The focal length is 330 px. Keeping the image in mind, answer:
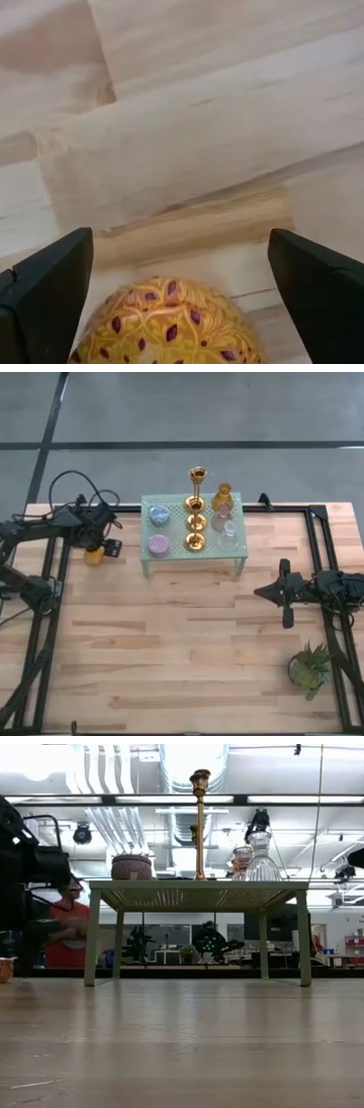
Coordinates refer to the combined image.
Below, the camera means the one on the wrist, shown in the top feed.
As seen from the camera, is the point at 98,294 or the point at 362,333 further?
the point at 98,294

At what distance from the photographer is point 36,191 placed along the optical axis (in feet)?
0.402

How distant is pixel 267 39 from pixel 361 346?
0.314ft

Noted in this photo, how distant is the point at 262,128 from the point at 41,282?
0.291 feet

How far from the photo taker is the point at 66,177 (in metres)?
0.122

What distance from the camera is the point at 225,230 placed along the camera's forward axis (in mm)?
124

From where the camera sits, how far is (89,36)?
0.116 metres

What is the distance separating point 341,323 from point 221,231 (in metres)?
0.054

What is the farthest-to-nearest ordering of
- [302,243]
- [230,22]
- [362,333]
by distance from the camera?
[230,22] > [302,243] > [362,333]

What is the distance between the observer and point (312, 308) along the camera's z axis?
86 mm

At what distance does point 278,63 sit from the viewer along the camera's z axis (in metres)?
0.118

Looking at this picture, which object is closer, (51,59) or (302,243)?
(302,243)

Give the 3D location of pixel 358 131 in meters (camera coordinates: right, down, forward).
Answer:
(0.062, -0.018, 0.121)

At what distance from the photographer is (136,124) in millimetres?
120

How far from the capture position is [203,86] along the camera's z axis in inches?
4.67

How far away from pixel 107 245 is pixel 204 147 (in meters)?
0.052

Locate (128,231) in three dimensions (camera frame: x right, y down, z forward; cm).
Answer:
(-2.1, 1.9, 12.4)
